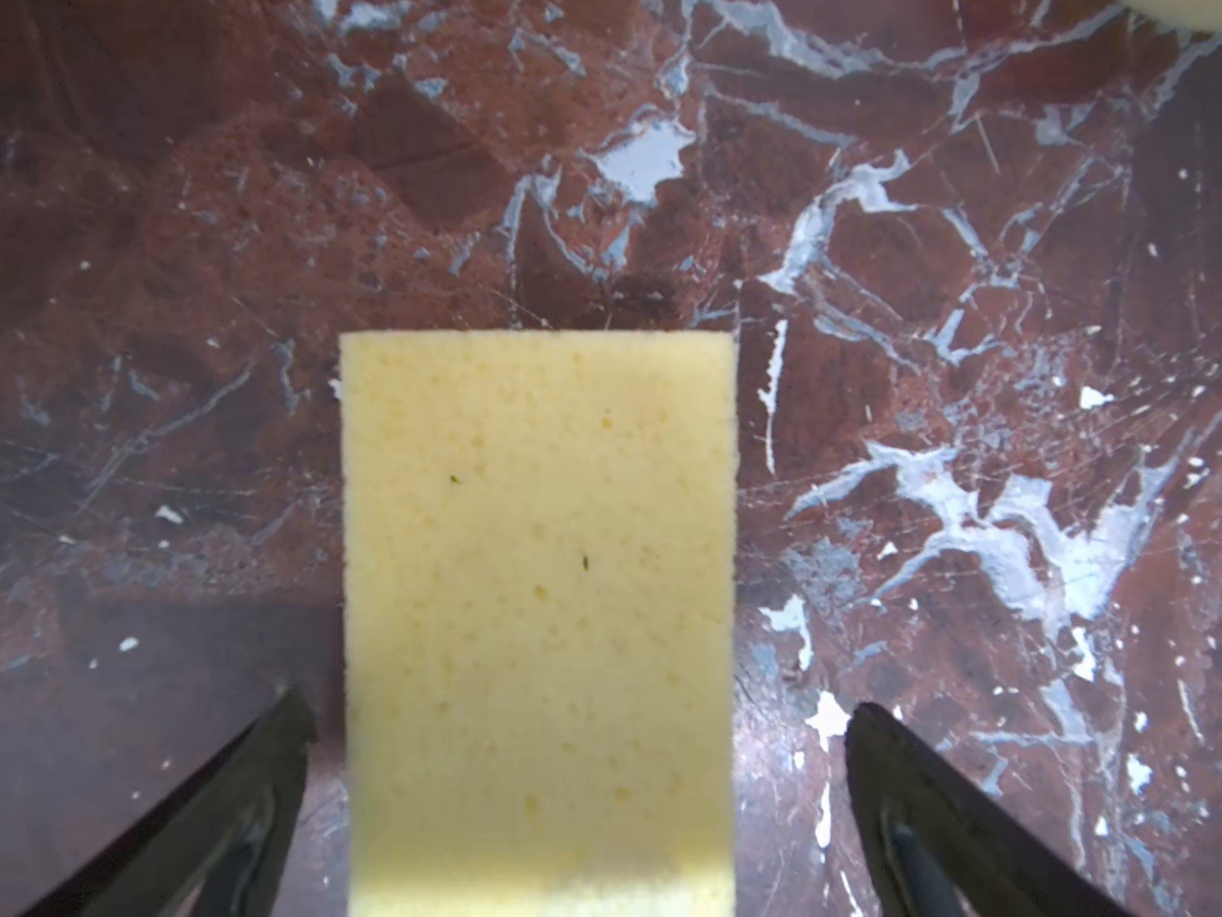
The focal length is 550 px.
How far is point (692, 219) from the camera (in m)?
0.120
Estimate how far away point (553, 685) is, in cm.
9.5
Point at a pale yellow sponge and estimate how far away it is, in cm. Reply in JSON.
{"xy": [541, 454], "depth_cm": 9.6}
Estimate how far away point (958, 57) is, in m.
0.125
